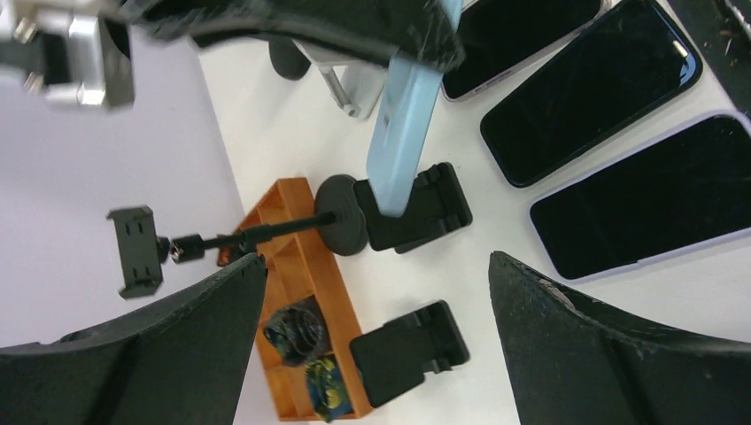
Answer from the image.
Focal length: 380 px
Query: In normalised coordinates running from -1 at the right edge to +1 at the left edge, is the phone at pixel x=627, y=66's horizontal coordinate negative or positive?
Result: negative
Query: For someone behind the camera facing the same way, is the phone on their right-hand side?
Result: yes
